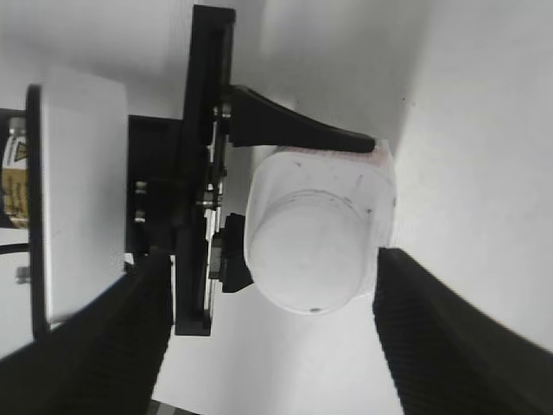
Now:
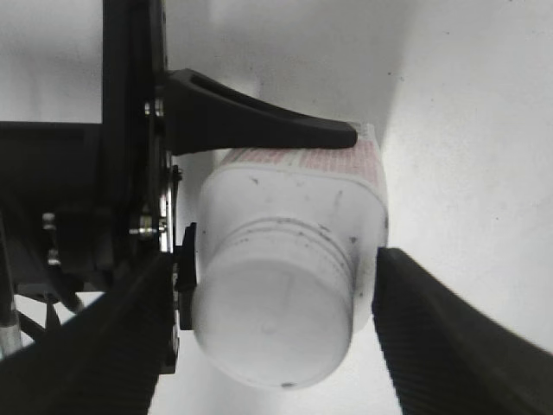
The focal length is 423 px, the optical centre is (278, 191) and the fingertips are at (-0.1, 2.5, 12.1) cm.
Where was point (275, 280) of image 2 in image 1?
[314, 226]
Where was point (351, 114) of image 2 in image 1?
[370, 131]
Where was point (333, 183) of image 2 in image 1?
[357, 169]
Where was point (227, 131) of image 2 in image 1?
[277, 132]
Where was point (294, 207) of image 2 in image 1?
[327, 184]
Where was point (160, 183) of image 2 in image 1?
[218, 170]
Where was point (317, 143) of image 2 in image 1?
[343, 148]
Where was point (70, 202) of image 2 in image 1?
[157, 174]
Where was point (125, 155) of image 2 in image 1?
[197, 144]
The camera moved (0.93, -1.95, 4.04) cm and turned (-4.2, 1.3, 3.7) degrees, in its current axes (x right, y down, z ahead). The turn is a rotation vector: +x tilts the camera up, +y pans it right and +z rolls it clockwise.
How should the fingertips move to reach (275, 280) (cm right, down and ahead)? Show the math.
Match in image 1: (314, 226)
Lens distortion: small
Corrected for the turn = (314, 226) rotated by (4.2, -1.3, -3.7) degrees = (305, 193)
Shift in y = 193 - 280 = -87 px
Pixels from centre = 193 - 191 = 2 px
Depth = (focal length × move down - pixels from centre × move ahead) / shift = (423 × (-1.95) - 2 × 4.04) / (-87) = (-824.85 - 8.08) / (-87) = -832.93 / (-87) = 9.6 cm
Right of the camera = (x - centre x) × depth / focal length = (275 - 278) × 9.6 / 423 = -0.1 cm
Down from the camera = (y - centre y) × depth / focal length = (280 - 191) × 9.6 / 423 = 2.0 cm
From the fingertips = (right, down, depth) - fingertips = (-0.1, 2.0, 9.6) - (-0.1, 2.5, 12.1) = (0.0, -0.5, -2.5) cm
Would the fingertips close on that exact spot? maybe
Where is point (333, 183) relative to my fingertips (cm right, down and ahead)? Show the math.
Match in image 1: (357, 169)
Lens distortion: small
Corrected for the turn = (357, 169) rotated by (4.2, -1.3, -3.7) degrees = (345, 133)
Shift in y = 133 - 183 = -50 px
Pixels from centre = 133 - 191 = -58 px
Depth = (focal length × move down - pixels from centre × move ahead) / shift = (423 × (-1.95) - (-58) × 4.04) / (-50) = (-824.85 - (-234.32)) / (-50) = -590.53 / (-50) = 11.8 cm
Right of the camera = (x - centre x) × depth / focal length = (333 - 278) × 11.8 / 423 = 1.5 cm
Down from the camera = (y - centre y) × depth / focal length = (183 - 191) × 11.8 / 423 = -0.2 cm
From the fingertips = (right, down, depth) - fingertips = (1.5, -0.2, 11.8) - (-0.1, 2.5, 12.1) = (1.6, -2.7, -0.3) cm
Would the fingertips close on that exact spot? no
